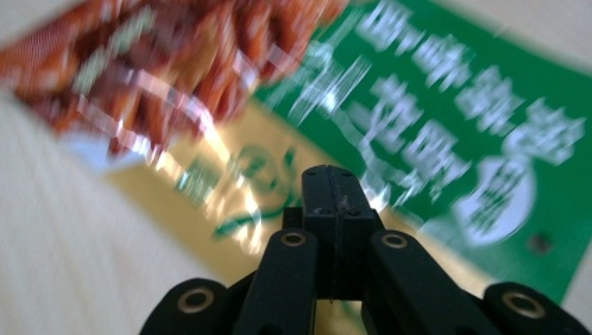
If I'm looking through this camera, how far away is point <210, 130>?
Somewhere near 5.0 inches.
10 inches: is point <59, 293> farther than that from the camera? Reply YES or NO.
NO
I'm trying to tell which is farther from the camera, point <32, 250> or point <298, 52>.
I think point <298, 52>.
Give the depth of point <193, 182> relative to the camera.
Its depth is about 4.8 inches.
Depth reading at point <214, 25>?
It's 5.5 inches away.
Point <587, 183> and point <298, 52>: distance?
My estimate is 5.3 inches.
